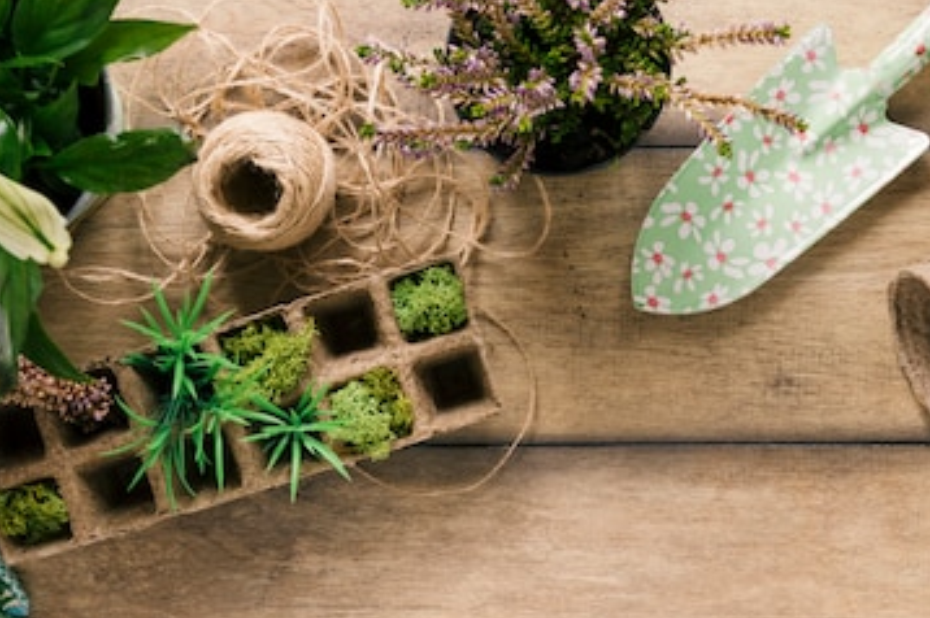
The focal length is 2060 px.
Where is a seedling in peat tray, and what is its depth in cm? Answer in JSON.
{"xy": [185, 395], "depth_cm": 76.5}
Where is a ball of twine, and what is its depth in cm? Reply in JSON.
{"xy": [263, 180], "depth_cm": 78.5}
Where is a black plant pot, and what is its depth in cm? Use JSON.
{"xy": [590, 136], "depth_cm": 77.2}
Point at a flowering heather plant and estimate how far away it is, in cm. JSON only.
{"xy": [37, 388], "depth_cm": 75.4}
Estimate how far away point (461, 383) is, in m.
0.817
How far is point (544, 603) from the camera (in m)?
0.838
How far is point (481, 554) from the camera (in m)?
0.835
